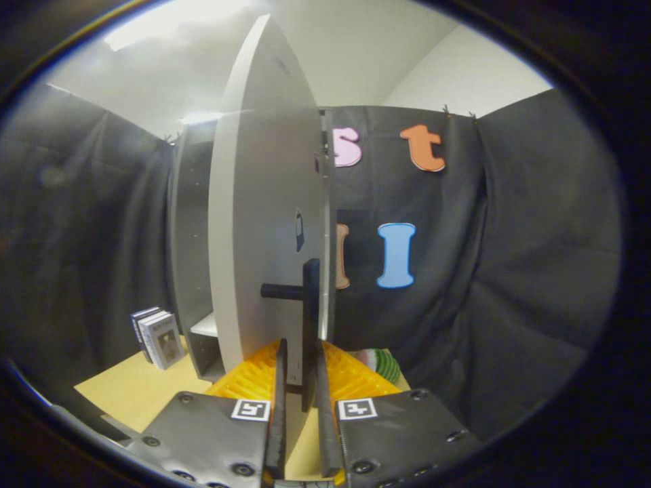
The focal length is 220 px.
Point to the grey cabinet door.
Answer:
(260, 224)

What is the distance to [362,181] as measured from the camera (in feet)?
3.107

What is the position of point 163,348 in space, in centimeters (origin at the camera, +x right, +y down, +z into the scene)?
(-59.2, 44.2, 57.0)

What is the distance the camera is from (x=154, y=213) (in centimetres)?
91.4

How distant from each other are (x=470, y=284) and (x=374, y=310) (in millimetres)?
498

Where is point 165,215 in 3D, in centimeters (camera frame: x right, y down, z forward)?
(-87.3, -19.6, 99.0)

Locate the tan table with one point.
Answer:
(135, 390)

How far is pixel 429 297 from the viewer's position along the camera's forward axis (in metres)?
0.926

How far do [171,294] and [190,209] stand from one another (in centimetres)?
86.9

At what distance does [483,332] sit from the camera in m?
0.722

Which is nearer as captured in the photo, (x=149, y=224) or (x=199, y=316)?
(x=199, y=316)

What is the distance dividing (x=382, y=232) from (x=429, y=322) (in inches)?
21.93

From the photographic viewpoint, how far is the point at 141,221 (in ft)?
2.747

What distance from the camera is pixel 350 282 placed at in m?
0.971

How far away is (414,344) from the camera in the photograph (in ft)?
3.116

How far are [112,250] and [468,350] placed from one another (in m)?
1.776

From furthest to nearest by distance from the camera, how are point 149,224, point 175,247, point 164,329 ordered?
point 149,224, point 164,329, point 175,247

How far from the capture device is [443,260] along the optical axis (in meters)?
0.903

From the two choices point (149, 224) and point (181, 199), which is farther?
point (149, 224)
